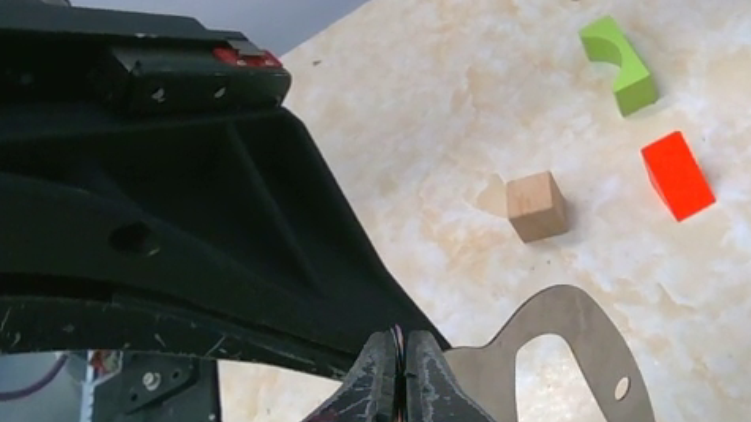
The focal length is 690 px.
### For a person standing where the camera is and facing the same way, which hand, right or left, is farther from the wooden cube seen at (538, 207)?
left

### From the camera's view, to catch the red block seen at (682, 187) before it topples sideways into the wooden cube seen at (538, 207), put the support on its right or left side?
left

